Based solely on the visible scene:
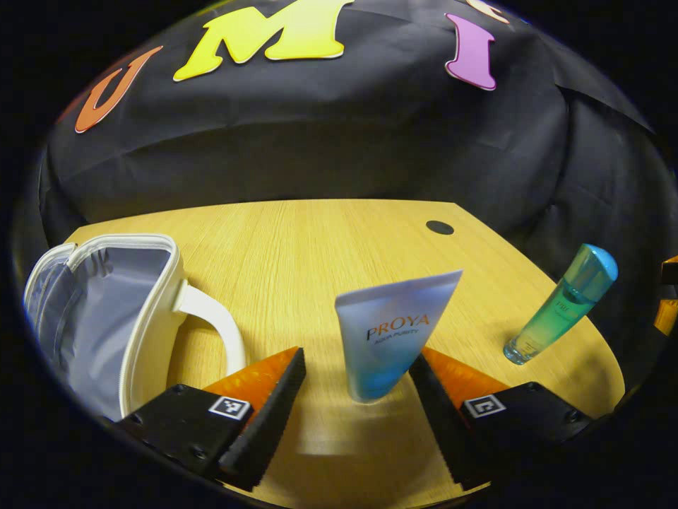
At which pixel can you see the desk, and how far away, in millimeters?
[306, 240], 307 millimeters

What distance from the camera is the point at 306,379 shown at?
146mm

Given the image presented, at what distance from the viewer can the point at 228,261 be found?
10.45 inches

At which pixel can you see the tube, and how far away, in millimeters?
(391, 332), 80 millimeters

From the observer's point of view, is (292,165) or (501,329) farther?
(292,165)

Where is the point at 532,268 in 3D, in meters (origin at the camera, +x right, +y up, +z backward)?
(0.309, -0.026, -0.263)

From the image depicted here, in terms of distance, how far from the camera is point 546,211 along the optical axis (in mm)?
420

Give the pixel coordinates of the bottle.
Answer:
[561,304]

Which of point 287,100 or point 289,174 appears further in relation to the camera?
point 289,174

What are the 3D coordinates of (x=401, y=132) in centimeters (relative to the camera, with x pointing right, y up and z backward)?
(11.3, 26.7, -36.1)

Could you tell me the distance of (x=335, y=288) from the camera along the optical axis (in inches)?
9.06

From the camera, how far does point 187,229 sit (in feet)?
1.070

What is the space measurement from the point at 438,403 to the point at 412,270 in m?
0.195

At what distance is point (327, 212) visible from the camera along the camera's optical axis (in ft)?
1.255

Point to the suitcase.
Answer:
(116, 311)

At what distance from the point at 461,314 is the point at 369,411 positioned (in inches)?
5.55

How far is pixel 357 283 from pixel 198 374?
0.190 meters

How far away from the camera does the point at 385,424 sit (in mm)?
114

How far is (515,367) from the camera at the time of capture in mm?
137

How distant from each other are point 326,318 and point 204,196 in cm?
37.7

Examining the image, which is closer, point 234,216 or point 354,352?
point 354,352
